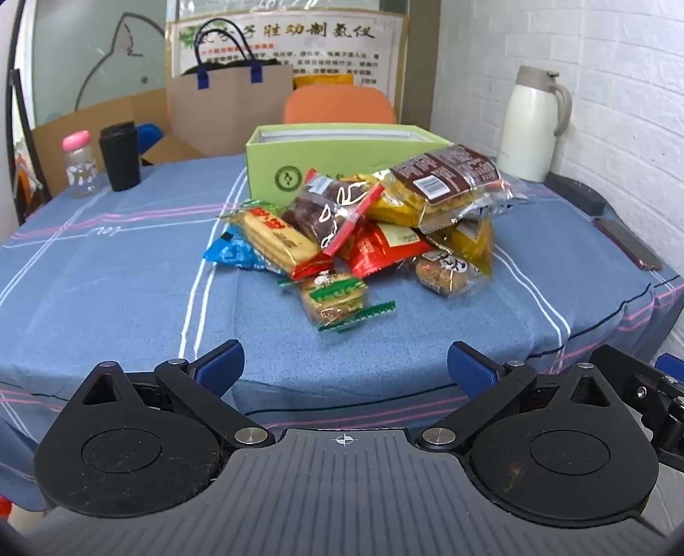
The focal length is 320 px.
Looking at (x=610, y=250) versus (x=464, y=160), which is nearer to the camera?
(x=464, y=160)

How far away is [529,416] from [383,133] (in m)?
0.547

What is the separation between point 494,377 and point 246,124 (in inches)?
41.56

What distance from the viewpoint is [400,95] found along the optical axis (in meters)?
1.194

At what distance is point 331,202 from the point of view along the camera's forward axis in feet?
0.901

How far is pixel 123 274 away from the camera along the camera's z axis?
0.276 meters

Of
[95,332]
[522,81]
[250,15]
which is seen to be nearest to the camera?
[95,332]

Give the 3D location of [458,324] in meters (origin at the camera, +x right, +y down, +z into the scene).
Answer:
(0.088, 0.044, 0.242)

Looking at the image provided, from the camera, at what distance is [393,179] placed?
0.954 ft

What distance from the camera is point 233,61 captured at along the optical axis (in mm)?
920

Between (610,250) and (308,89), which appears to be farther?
(308,89)

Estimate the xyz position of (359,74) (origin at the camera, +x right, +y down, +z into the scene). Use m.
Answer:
(0.043, -0.786, 1.120)

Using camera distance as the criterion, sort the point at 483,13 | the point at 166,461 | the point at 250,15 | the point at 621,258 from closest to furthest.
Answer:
the point at 166,461 → the point at 621,258 → the point at 483,13 → the point at 250,15

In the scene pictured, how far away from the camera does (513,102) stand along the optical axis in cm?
56.7

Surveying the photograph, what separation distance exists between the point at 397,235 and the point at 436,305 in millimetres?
78

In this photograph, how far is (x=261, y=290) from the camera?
0.270 metres

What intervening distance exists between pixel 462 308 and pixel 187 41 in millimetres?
1336

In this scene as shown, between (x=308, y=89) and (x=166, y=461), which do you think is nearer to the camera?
(x=166, y=461)

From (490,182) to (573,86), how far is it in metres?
0.575

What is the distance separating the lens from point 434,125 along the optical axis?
1.241 metres

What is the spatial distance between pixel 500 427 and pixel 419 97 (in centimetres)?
140.4

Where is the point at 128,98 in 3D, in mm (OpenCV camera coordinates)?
(-510, -393, 524)

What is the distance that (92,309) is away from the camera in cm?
23.0
